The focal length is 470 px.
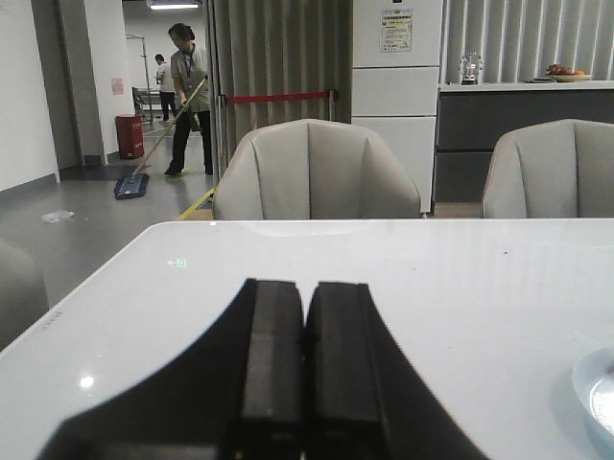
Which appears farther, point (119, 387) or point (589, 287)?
point (589, 287)

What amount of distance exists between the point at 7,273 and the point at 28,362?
0.868 ft

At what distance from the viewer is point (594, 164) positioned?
42.51 inches

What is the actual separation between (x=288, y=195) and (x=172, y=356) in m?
0.75

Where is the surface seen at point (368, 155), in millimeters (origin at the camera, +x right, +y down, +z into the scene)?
(153, -133, 1178)

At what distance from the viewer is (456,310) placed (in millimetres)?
566

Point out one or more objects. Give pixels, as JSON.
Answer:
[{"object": "person", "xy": [187, 101]}]

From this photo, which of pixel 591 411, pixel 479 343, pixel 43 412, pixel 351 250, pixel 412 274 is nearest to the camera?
pixel 591 411

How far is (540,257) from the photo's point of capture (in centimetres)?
72.1

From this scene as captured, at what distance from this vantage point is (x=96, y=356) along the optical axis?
48.3cm

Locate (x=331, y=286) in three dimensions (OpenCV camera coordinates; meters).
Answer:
(0.006, 0.019, 0.115)

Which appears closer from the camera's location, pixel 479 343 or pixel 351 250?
pixel 479 343

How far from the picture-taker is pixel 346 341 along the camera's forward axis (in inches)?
3.64

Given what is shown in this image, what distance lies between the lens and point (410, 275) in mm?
664

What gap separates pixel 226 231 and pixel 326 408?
815 mm

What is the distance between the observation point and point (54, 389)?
0.43 m

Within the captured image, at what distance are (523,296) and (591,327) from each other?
8.7cm

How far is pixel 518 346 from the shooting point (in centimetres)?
48.9
